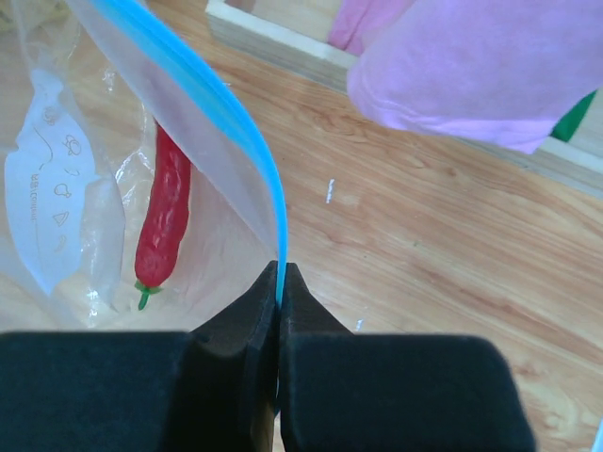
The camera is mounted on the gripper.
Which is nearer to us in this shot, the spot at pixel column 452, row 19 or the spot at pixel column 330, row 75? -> the spot at pixel column 452, row 19
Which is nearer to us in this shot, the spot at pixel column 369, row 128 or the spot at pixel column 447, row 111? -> the spot at pixel column 447, row 111
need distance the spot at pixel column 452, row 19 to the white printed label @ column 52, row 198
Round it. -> approximately 15 inches
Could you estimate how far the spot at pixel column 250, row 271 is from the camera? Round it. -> approximately 15 inches
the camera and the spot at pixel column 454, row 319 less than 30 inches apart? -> yes
